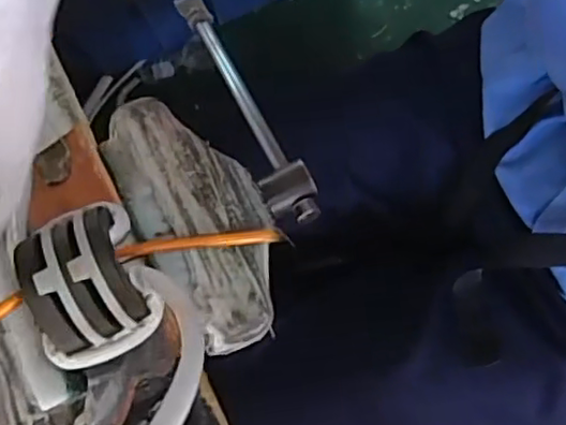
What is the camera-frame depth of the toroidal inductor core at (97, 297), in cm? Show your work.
Opposite edges: (58, 217), (115, 359)
Real size parallel to the image plane ≈ 5.3 cm
Size in pixels = sqrt((115 - 58)^2 + (359 - 217)^2) = 153 px
Focal length ≈ 660 px
Distance = focal length * real size / size in pixels = 660 * 5.3 / 153 = 22.9 cm
